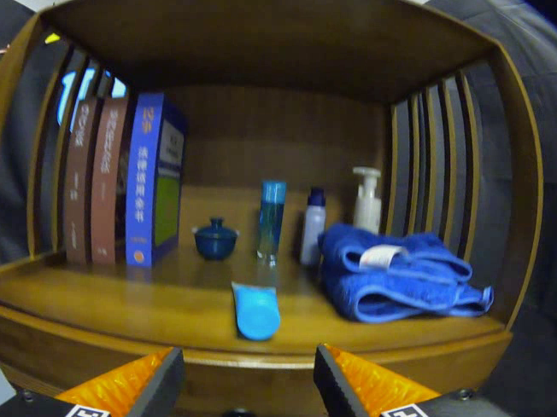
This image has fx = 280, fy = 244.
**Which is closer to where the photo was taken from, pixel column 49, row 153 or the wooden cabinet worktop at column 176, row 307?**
The wooden cabinet worktop at column 176, row 307.

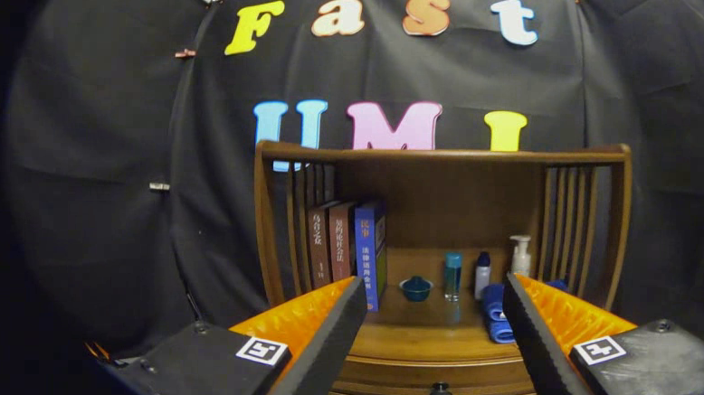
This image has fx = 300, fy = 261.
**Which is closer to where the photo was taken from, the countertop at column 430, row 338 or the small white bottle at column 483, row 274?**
The countertop.

